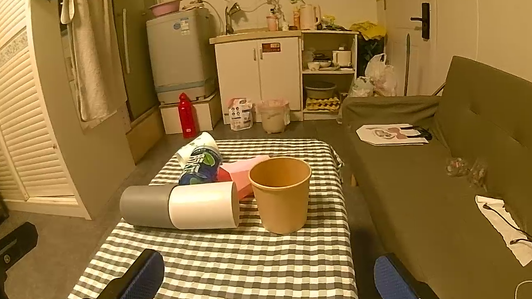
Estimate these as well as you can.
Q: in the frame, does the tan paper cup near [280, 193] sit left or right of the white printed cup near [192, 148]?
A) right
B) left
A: A)
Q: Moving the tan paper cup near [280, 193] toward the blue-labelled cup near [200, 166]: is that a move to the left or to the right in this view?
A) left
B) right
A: A)
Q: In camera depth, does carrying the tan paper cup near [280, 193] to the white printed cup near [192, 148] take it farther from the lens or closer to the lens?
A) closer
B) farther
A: B)
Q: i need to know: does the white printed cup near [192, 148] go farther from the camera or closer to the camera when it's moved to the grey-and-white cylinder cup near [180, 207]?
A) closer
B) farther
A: A)
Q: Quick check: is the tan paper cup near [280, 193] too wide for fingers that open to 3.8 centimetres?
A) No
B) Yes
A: B)
